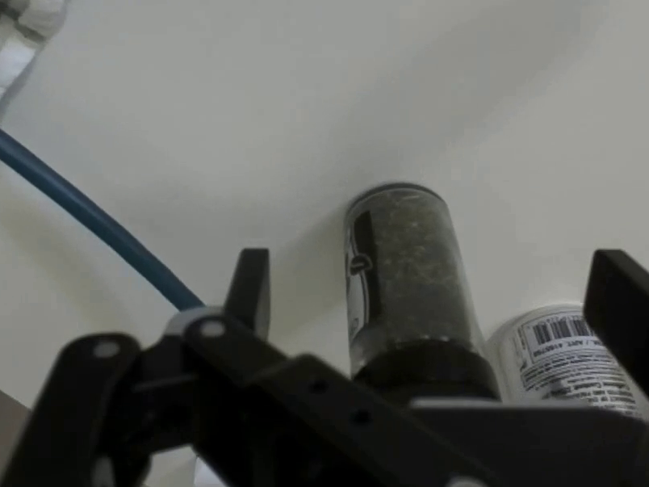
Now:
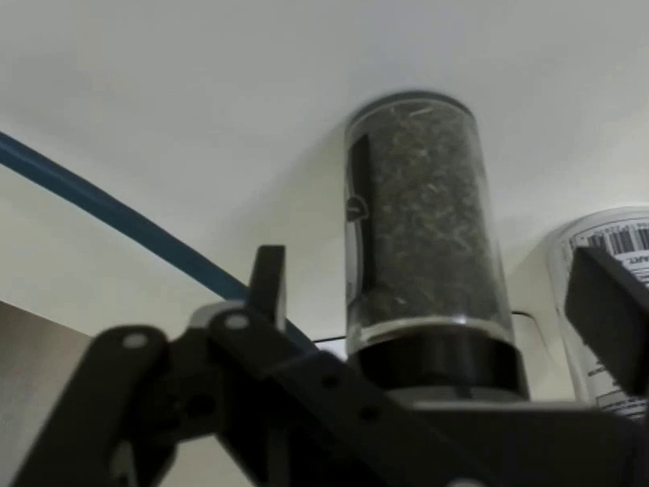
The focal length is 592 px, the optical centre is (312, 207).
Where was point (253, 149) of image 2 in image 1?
[267, 223]
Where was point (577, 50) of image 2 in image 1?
[526, 162]
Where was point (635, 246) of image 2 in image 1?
[571, 333]
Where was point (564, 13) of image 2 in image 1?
[518, 132]
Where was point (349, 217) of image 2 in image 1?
[354, 272]
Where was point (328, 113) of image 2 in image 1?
[334, 196]
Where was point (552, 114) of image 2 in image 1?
[507, 213]
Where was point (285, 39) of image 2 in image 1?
[313, 131]
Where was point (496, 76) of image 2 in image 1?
[467, 176]
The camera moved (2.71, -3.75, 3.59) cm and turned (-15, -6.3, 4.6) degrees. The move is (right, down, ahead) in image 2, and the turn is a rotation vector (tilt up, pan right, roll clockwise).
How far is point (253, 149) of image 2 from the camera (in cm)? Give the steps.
In image 1: (267, 223)
Lens distortion: small
Corrected for the turn = (267, 223) rotated by (15, 6.3, -4.6) degrees = (327, 67)
Shift in y = 67 - 149 = -82 px
Pixels from centre = 67 - 207 = -140 px
Depth = (focal length * move down - pixels from centre * move ahead) / shift = (592 * (-3.75) - (-140) * 3.59) / (-82) = (-2220 - (-502.6)) / (-82) = -1717.4 / (-82) = 20.9 cm
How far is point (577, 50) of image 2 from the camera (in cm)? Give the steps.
In image 1: (526, 162)
Lens distortion: small
Corrected for the turn = (526, 162) rotated by (15, 6.3, -4.6) degrees = (608, -30)
Shift in y = -30 - 50 = -80 px
Pixels from centre = -30 - 207 = -237 px
Depth = (focal length * move down - pixels from centre * move ahead) / shift = (592 * (-3.75) - (-237) * 3.59) / (-80) = (-2220 - (-850.83)) / (-80) = -1369.17 / (-80) = 17.1 cm
